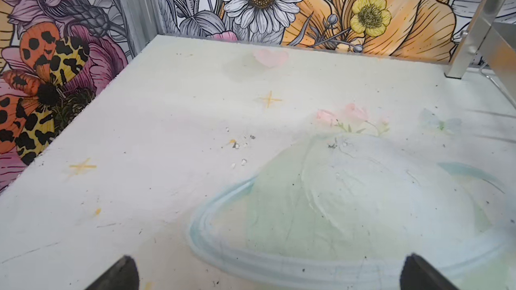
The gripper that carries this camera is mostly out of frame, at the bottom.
Prompt: Compute the depth of the small pink heart at column 269, row 57 in camera coordinates. Report lengths in millimetres.
Response: 396 mm

